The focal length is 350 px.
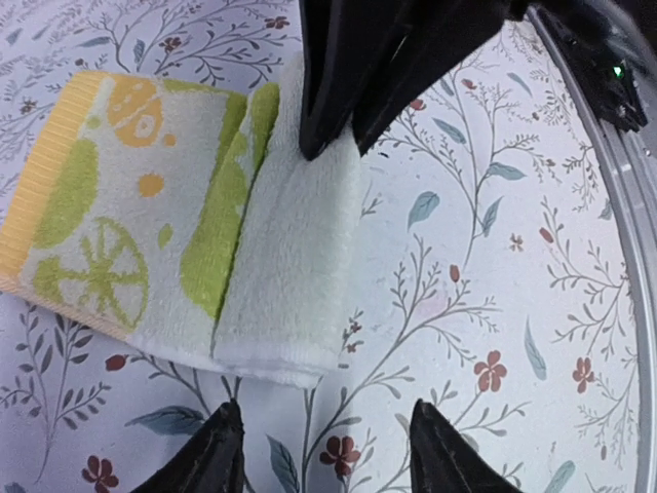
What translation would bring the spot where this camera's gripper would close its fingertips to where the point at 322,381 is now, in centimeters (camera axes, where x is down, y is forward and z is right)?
(0.1, 3.2, -0.1)

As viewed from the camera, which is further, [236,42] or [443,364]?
[236,42]

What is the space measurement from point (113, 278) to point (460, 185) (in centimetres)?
16.9

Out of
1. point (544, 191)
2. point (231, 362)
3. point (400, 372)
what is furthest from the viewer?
point (544, 191)

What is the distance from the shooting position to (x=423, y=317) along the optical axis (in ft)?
0.465

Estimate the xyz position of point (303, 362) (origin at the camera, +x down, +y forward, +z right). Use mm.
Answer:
(35, 96, -6)

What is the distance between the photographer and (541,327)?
14.8cm

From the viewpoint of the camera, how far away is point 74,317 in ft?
0.370

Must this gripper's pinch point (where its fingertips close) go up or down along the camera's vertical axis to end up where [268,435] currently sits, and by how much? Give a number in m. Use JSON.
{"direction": "down", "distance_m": 0.020}

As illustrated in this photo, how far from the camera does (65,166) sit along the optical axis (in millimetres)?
129

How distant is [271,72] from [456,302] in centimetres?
16.2

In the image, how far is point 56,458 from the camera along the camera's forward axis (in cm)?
9.3

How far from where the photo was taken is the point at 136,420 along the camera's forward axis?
108 millimetres

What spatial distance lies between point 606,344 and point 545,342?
0.051 meters

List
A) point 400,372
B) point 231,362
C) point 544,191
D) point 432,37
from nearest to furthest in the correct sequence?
point 432,37, point 231,362, point 400,372, point 544,191

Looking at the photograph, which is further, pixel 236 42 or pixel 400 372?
pixel 236 42

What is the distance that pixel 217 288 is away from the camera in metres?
0.121

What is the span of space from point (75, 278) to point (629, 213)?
34.1 cm

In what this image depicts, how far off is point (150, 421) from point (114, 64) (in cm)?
20.9

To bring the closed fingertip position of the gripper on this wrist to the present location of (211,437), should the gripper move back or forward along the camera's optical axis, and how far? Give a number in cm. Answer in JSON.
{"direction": "back", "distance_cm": 2.3}

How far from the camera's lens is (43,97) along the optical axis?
0.163 m

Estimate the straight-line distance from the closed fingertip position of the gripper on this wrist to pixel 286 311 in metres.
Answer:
0.034

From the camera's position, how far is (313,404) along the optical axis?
122 mm

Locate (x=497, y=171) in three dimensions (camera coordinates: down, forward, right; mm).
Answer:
(-41, 184, 99)

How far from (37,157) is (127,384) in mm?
116

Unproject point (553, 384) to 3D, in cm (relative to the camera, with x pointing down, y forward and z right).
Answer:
(7.0, 13.6, 11.1)

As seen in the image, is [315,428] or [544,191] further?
[544,191]
